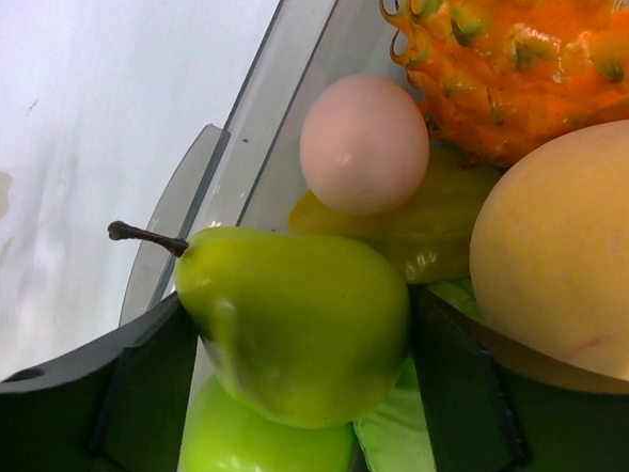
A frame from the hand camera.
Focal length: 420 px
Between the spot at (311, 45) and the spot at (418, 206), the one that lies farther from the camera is the spot at (311, 45).
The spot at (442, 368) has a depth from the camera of 91 millimeters.
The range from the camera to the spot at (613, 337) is 89 millimeters.
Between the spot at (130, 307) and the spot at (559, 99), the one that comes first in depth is the spot at (559, 99).
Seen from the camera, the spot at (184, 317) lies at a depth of 110 millimeters.
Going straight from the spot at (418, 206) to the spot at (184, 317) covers 99 millimeters.
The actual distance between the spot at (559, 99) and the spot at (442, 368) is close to 83 millimeters.
